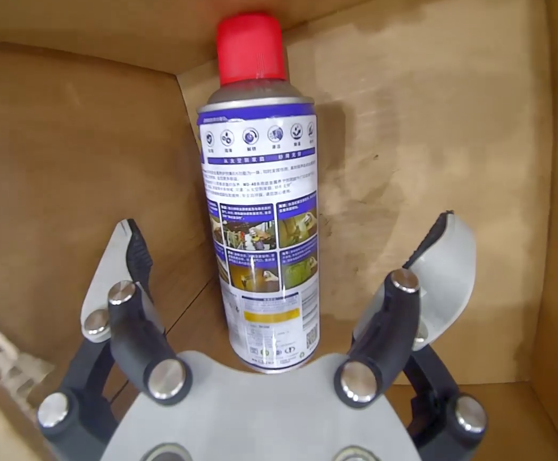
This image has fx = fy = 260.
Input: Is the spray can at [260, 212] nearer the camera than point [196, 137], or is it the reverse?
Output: the spray can at [260, 212]
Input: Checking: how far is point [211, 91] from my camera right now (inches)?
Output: 6.3 inches
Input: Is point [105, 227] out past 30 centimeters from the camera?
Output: no
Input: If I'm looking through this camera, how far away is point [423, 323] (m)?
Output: 0.081 meters
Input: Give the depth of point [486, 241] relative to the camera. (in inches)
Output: 6.5 inches
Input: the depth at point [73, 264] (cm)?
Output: 9.3 centimeters
